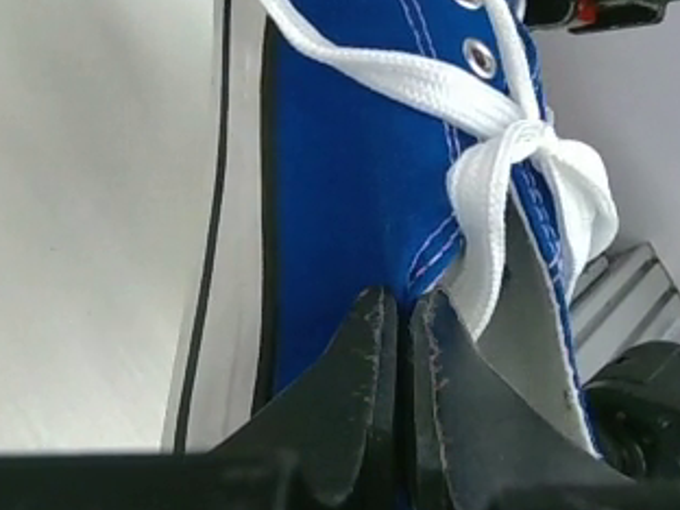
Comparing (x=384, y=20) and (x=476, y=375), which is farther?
(x=384, y=20)

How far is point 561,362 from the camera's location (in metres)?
0.15

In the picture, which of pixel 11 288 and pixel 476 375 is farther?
pixel 11 288

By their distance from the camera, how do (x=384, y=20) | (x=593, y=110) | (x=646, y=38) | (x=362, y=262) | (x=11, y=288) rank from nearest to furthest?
(x=362, y=262) → (x=384, y=20) → (x=11, y=288) → (x=646, y=38) → (x=593, y=110)

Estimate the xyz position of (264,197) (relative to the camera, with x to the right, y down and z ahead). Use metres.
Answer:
(-0.014, -0.011, 0.164)

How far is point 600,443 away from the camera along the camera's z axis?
38.1cm

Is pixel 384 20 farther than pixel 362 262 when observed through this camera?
Yes

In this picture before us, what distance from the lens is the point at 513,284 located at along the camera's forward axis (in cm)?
15.8

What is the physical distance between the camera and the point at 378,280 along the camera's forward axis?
14.4 cm

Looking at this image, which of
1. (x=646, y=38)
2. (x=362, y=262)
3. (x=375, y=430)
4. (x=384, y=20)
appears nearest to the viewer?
(x=375, y=430)

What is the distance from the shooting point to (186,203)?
43.1 centimetres

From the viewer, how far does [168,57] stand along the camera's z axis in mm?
459

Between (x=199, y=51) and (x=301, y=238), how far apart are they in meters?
0.34

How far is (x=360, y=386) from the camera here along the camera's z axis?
9.8cm

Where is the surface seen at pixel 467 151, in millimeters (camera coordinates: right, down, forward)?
(23, -19, 151)

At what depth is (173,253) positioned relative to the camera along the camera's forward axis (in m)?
0.41

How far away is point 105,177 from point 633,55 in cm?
42.8

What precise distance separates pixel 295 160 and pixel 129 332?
0.24 m

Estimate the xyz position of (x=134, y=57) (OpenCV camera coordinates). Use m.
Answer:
(-0.106, -0.103, 0.444)

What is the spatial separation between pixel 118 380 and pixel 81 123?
0.12 m

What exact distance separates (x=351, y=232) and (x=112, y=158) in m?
0.29

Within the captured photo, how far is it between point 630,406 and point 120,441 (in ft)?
0.73

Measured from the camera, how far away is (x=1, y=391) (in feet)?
1.13
